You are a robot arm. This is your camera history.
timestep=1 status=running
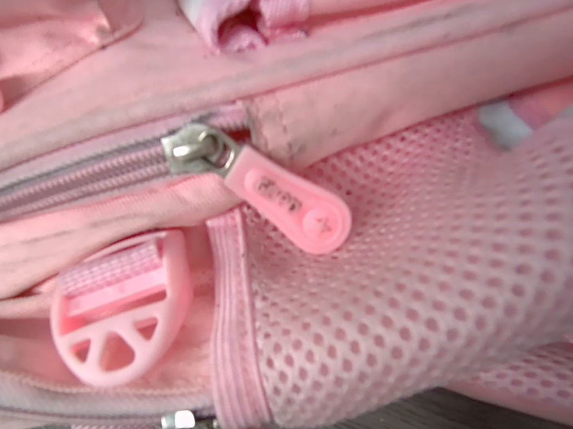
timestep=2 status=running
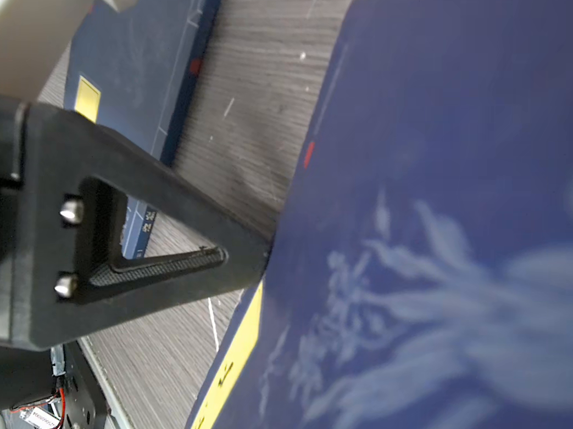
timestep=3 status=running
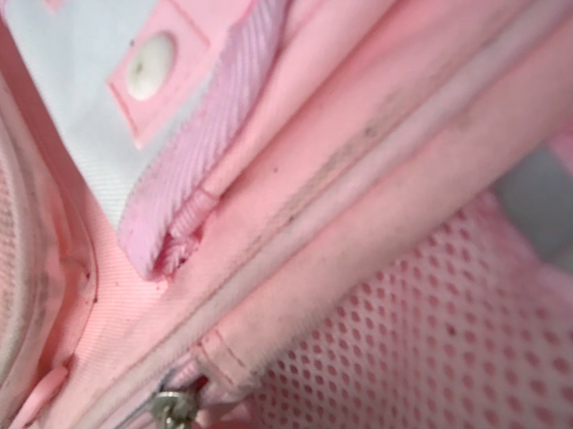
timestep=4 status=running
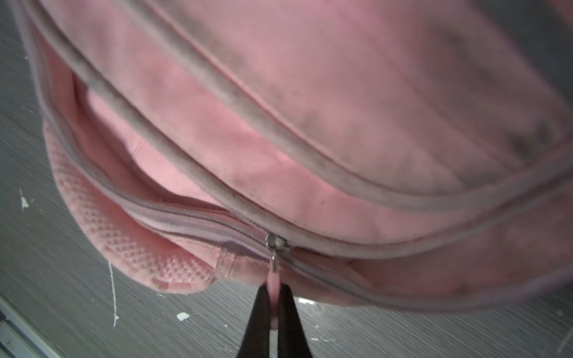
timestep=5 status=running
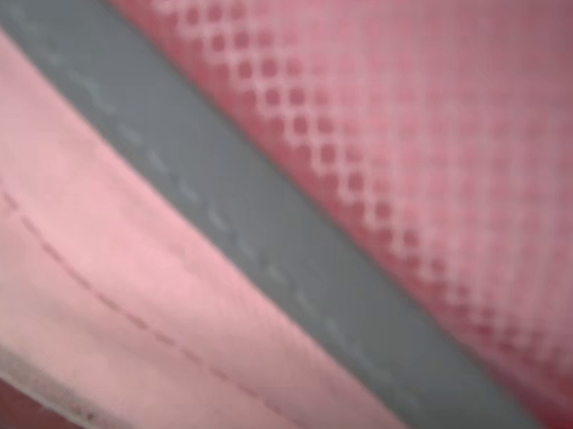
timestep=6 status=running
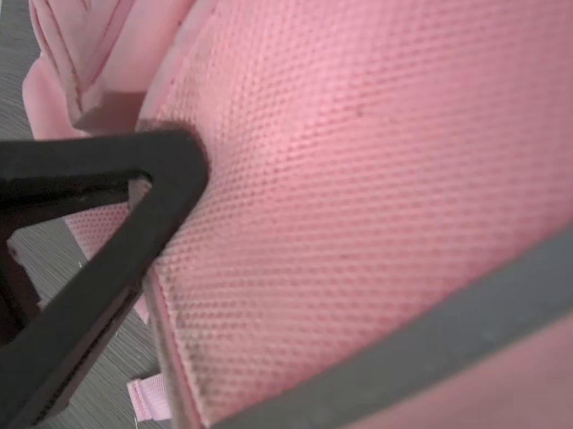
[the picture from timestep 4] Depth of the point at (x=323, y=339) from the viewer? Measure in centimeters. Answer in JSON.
{"estimate_cm": 14.7}
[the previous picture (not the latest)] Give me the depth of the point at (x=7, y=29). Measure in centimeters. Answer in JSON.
{"estimate_cm": 4.4}
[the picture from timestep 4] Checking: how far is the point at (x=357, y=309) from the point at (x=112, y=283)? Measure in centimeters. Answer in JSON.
{"estimate_cm": 20.8}
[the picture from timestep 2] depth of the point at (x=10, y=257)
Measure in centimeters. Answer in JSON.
{"estimate_cm": 9.0}
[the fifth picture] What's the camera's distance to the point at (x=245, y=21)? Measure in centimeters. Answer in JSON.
{"estimate_cm": 4.8}
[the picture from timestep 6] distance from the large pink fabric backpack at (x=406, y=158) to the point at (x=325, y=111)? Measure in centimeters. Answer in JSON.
{"estimate_cm": 1.6}
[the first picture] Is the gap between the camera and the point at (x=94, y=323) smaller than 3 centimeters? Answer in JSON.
{"estimate": false}
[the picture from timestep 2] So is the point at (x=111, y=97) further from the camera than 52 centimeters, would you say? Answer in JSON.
{"estimate": false}
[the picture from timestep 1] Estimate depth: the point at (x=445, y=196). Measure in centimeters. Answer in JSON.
{"estimate_cm": 8.3}
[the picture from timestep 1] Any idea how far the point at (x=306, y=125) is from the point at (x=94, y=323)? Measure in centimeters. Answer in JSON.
{"estimate_cm": 6.4}
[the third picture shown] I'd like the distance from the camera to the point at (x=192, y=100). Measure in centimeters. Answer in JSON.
{"estimate_cm": 7.9}
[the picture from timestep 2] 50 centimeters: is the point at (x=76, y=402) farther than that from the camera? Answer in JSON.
{"estimate": false}
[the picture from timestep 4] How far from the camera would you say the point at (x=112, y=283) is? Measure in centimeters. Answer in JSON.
{"estimate_cm": 18.0}
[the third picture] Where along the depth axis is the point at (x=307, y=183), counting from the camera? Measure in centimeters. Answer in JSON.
{"estimate_cm": 6.9}
